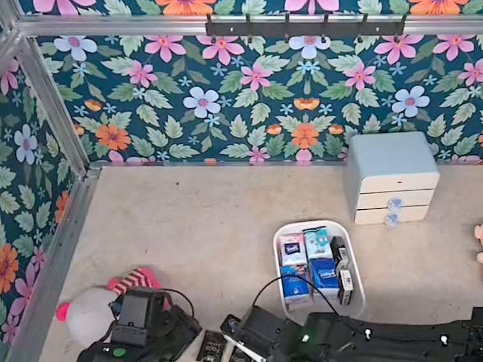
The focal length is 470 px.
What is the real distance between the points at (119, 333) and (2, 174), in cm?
51.3
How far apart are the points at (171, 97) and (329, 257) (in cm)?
52.7
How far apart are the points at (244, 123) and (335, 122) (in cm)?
22.9
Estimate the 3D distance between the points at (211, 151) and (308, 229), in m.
0.380
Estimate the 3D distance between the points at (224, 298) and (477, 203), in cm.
66.3
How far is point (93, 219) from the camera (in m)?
1.129
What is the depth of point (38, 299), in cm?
103.6
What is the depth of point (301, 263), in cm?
96.9
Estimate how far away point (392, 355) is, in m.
0.539
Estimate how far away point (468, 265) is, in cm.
103.2
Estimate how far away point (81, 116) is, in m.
1.148
